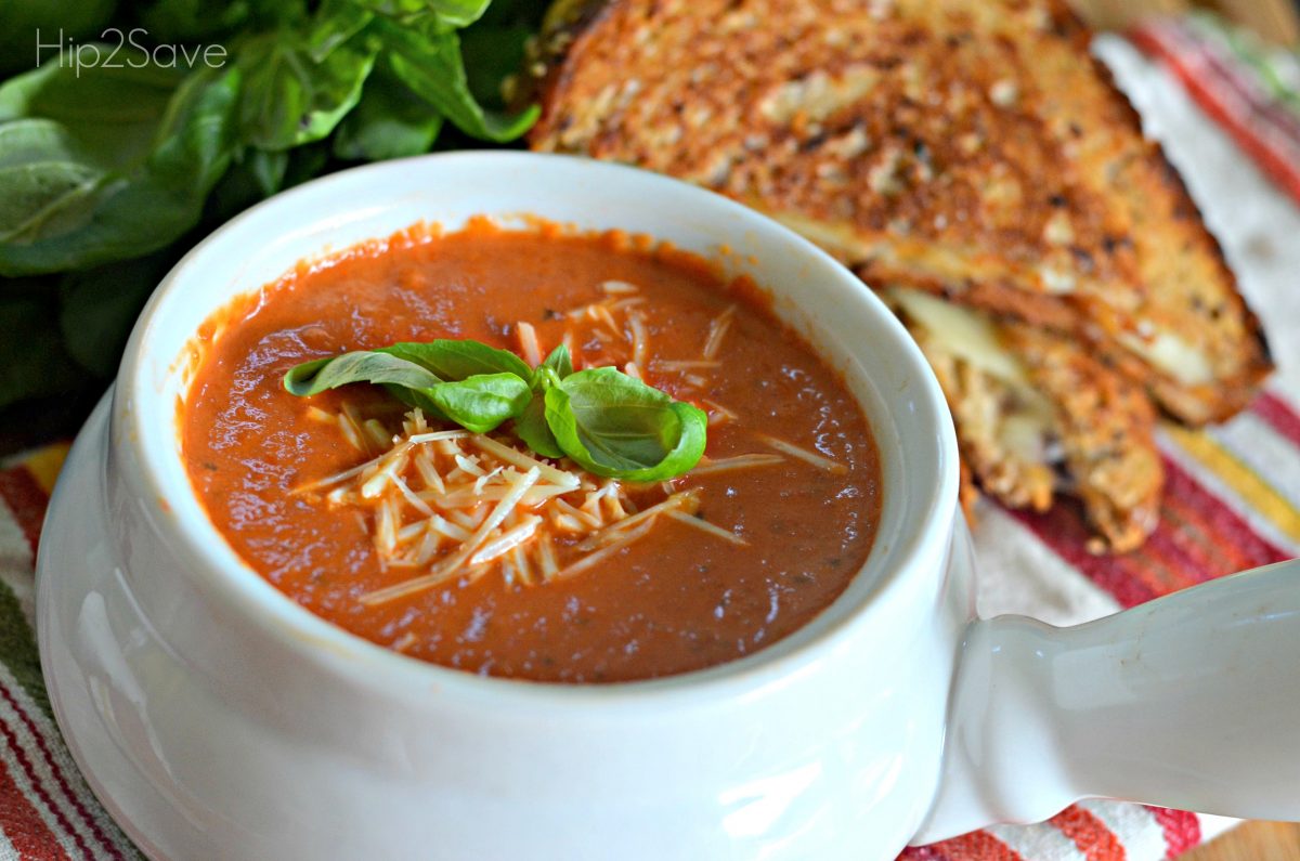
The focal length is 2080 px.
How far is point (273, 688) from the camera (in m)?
0.27
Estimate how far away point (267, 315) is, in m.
0.33
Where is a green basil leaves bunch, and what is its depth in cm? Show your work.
Pixel: (531, 399)
Endpoints: (288, 370), (702, 441)
Size in pixels = sqrt((702 - 288)**2 + (441 - 370)**2) = 420 px
Physical size ~ 6.2 cm
Distance = focal length * physical size / size in pixels = 2080 * 6.2 / 420 = 30.7 cm
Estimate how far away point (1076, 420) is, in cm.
42.9
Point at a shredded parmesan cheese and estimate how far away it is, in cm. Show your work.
Pixel: (477, 506)
Endpoints: (294, 491), (691, 510)
Size in pixels = sqrt((691 - 294)**2 + (510 - 491)**2) = 397 px
Physical size ~ 5.6 cm
Distance = focal length * physical size / size in pixels = 2080 * 5.6 / 397 = 29.3 cm
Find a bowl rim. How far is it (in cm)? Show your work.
Pixel: (533, 691)
Endpoints: (117, 444), (949, 529)
Size in pixels = sqrt((949 - 117)**2 + (529 - 444)**2) = 836 px
Physical size ~ 11.1 cm
Distance = focal length * physical size / size in pixels = 2080 * 11.1 / 836 = 27.6 cm
